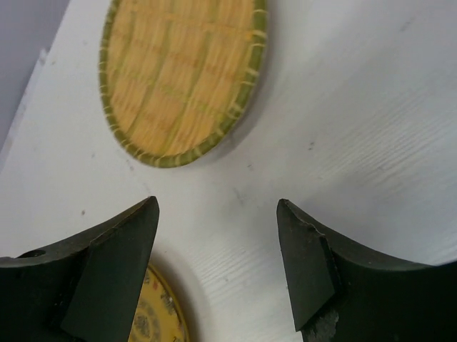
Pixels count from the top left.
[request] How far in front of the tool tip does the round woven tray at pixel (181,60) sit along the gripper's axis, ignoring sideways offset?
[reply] 12.8 centimetres.
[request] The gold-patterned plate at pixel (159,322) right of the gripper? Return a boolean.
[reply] False
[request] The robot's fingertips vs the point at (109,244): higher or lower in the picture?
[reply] Higher.
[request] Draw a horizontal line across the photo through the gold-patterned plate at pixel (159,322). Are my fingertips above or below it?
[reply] Above.
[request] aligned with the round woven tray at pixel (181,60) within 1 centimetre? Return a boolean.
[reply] False
